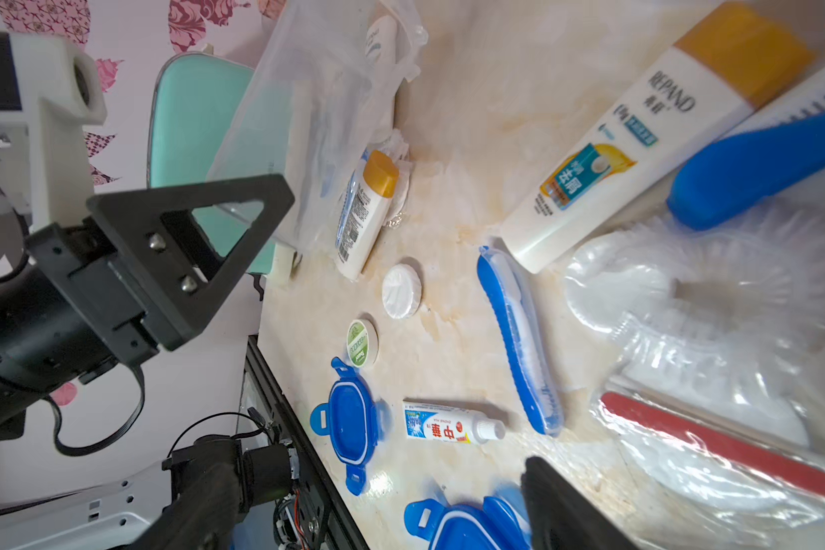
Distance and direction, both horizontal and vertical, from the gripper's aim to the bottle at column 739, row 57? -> right: 0.131 m; up: 0.103 m
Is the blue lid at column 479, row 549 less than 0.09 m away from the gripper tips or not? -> nope
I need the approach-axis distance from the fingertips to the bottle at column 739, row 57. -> 0.084 m
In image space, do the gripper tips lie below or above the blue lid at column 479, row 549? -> above
